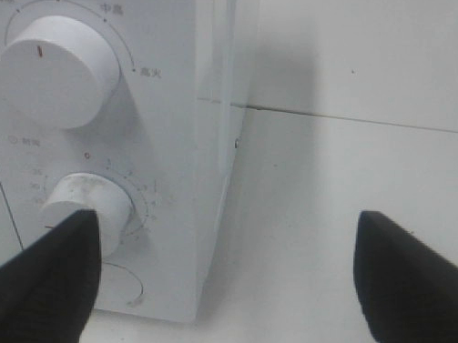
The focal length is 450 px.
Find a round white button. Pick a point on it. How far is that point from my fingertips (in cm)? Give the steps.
Where the fingertips would meet: pixel (228, 242), depth ≈ 12.0 cm
Round white button: pixel (58, 70), depth ≈ 15.1 cm
Ahead = object depth - fingertip depth = 15.1 - 12.0 = 3.1 cm
Right of the fingertips ≈ -5.6 cm
Down from the fingertips ≈ -4.9 cm
Distance = √(ahead² + right² + down²) = √(3.1² + (-5.6)² + (-4.9)²) = 8.1 cm
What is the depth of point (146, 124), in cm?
18.0
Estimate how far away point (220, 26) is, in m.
0.209
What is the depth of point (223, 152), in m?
0.290
